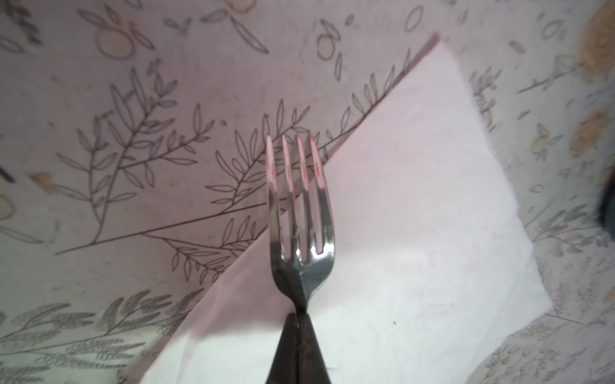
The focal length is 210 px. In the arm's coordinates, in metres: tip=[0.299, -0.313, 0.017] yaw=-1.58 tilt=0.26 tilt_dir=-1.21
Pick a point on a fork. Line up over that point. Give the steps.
Fork: at (299, 269)
Where the gripper would land: (292, 312)
Error right in the picture ~ 0.000 m
Error up in the picture ~ 0.033 m
Picture right, in the arm's axes = (cos(yaw), sin(yaw)) = (cos(-1.58), sin(-1.58)) = (-0.009, -1.000)
Picture up, in the arm's axes = (-sin(yaw), cos(yaw)) = (1.000, -0.009)
Move = error right * picture right + error up * picture up = 0.000 * (-0.009, -1.000) + 0.033 * (1.000, -0.009) = (0.033, 0.000) m
New position = tip + move = (0.299, -0.313) + (0.033, 0.000) = (0.332, -0.313) m
Length of the move = sqrt(0.033**2 + 0.000**2) = 0.033 m
Lined up before the move (within 0.02 m)? 0.033 >= 0.02, so no
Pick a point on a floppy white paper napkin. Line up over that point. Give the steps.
Floppy white paper napkin: at (432, 287)
Where the gripper would land: (292, 312)
Error right in the picture ~ 0.077 m
Error up in the picture ~ 0.000 m
Picture right, in the arm's axes = (cos(yaw), sin(yaw)) = (cos(-1.58), sin(-1.58)) = (-0.009, -1.000)
Picture up, in the arm's axes = (-sin(yaw), cos(yaw)) = (1.000, -0.009)
Move = error right * picture right + error up * picture up = 0.077 * (-0.009, -1.000) + 0.000 * (1.000, -0.009) = (-0.001, -0.077) m
New position = tip + move = (0.299, -0.313) + (-0.001, -0.077) = (0.298, -0.390) m
Length of the move = sqrt((-0.001)**2 + (-0.077)**2) = 0.077 m
Lined up before the move (within 0.02 m)? 0.077 >= 0.02, so no
